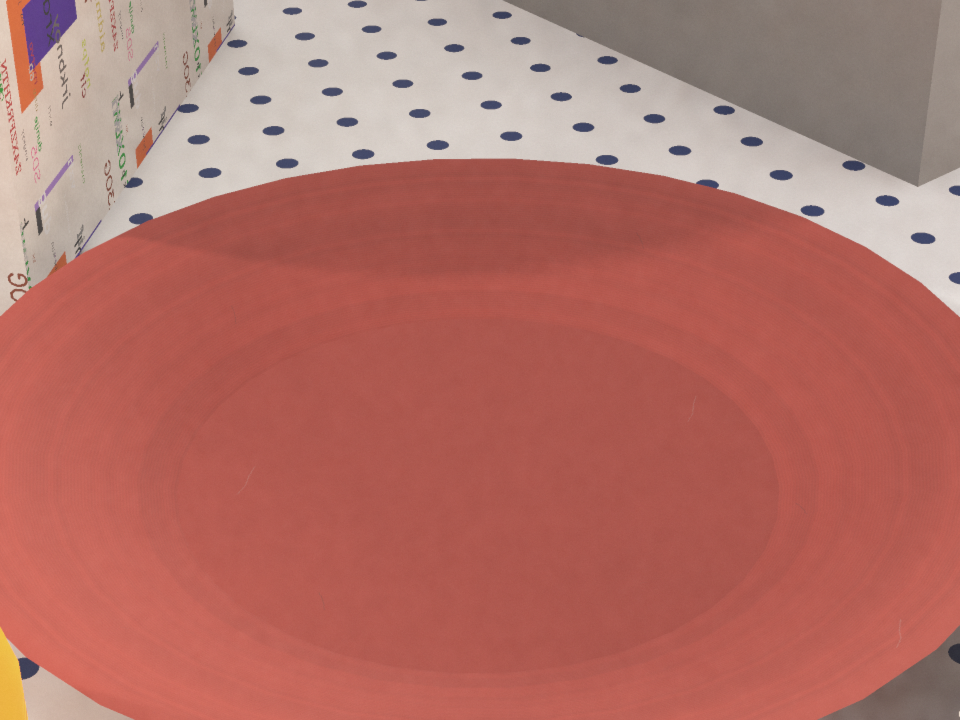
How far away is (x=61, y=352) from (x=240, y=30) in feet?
0.61

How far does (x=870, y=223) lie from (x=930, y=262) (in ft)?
0.07

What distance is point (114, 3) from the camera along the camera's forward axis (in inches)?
16.90

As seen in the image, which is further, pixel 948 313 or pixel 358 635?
pixel 948 313

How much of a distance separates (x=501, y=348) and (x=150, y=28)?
0.13 meters

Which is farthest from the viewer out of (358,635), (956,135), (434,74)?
(434,74)

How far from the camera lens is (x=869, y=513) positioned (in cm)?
32.6

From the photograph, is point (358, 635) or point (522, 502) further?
point (522, 502)

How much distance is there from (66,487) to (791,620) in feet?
0.40

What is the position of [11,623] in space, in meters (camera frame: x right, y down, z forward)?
(-0.069, 0.039, 0.289)

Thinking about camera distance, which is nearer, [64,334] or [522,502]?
[522,502]

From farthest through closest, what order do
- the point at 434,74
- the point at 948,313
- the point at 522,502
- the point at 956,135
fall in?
the point at 434,74 > the point at 956,135 > the point at 948,313 > the point at 522,502

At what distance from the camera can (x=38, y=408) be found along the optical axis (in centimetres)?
34.6

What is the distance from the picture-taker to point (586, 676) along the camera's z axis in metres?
0.30

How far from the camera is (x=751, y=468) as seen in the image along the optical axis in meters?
0.35

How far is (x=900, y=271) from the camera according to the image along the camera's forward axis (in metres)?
0.38

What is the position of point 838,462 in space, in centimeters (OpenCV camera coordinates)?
(6.2, 1.8, 34.2)

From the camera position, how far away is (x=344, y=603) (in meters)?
0.32

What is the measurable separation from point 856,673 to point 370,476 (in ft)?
0.33

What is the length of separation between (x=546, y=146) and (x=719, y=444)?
13.2 centimetres

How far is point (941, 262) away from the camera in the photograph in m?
0.42

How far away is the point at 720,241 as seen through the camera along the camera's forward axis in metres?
0.39

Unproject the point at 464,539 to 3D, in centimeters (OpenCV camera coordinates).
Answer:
(-0.3, 3.0, 33.1)
